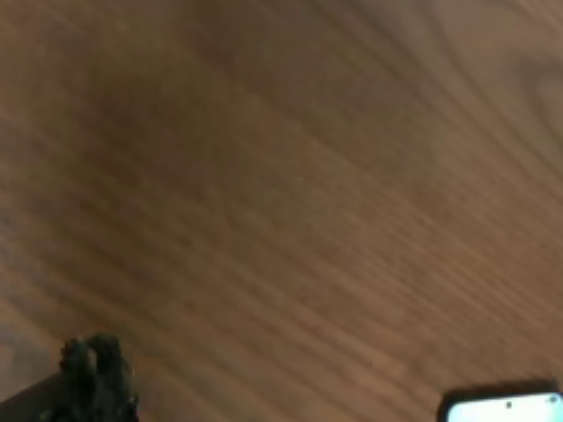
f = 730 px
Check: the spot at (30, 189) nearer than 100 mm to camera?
No
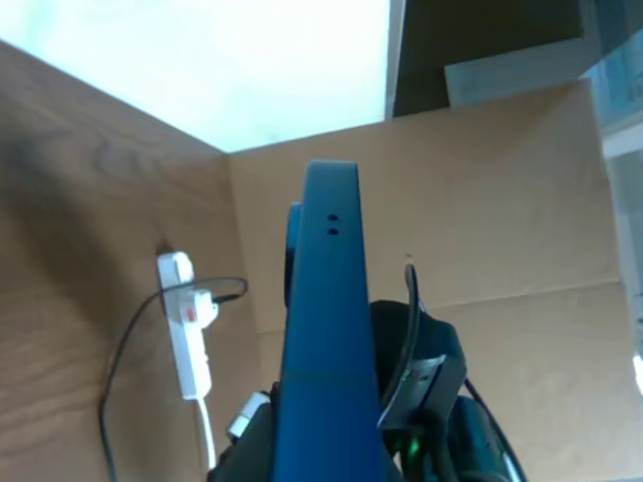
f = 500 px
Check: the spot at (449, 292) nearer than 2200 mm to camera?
Yes
